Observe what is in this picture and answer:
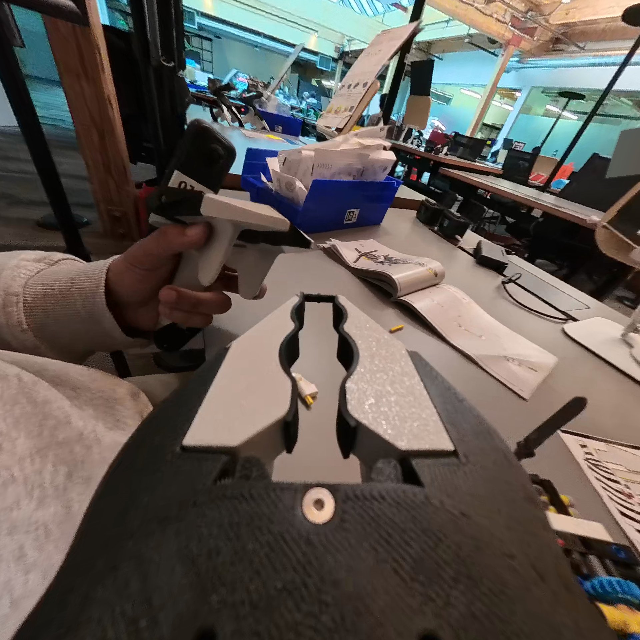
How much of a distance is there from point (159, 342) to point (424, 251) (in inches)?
20.97

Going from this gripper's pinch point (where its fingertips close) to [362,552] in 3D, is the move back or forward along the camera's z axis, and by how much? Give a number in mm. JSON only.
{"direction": "back", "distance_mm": 108}

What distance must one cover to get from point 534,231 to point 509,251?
1274 mm

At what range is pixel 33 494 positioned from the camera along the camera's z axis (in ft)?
0.388

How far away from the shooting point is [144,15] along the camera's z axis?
540 mm

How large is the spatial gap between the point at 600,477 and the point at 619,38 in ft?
25.104

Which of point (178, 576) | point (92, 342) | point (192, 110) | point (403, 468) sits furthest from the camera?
point (192, 110)

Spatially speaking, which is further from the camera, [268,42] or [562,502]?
[268,42]

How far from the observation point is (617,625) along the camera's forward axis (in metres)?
0.107

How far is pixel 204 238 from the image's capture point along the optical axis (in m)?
0.186

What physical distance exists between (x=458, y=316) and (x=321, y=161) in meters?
0.347

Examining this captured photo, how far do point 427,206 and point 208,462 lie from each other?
0.831 meters

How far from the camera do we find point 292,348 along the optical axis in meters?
0.104

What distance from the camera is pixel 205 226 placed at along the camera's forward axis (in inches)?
7.29

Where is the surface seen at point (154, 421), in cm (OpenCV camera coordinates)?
(-4.3, 2.6, 6.9)

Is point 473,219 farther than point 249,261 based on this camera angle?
Yes

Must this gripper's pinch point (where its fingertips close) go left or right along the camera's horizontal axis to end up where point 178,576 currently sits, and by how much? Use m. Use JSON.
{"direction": "left", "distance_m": 0.022}

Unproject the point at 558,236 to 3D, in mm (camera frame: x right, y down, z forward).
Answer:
(1382, -482, 1556)

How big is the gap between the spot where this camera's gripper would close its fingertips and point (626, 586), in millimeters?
185

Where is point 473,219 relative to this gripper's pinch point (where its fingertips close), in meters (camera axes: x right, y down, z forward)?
(0.394, -0.243, 0.536)

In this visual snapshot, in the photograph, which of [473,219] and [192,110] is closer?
[473,219]

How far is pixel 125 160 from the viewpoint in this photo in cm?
148.4

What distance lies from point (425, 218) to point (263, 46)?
638.5 centimetres

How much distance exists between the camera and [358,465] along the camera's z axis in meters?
0.196

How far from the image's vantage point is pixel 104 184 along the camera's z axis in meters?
1.489

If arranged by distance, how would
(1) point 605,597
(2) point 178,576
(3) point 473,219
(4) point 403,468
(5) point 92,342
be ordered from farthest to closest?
(3) point 473,219, (5) point 92,342, (1) point 605,597, (4) point 403,468, (2) point 178,576

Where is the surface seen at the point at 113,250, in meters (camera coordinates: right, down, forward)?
(-1.215, -0.412, 1.583)
